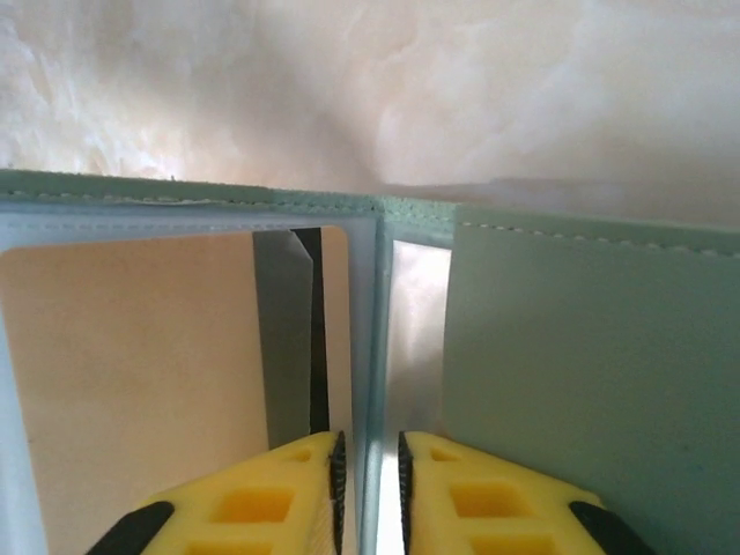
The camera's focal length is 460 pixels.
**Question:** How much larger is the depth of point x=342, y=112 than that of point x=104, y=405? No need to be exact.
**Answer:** Just about 3 centimetres.

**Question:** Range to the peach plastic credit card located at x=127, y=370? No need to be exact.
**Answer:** Roughly 7 centimetres.

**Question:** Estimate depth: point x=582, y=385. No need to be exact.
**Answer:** Approximately 7 centimetres.

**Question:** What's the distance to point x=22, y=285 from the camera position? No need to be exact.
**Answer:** Looks like 6 centimetres.

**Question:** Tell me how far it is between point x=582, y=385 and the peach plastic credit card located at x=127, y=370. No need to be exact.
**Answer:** I'd say 7 centimetres.

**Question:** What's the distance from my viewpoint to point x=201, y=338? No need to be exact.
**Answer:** Approximately 8 centimetres.

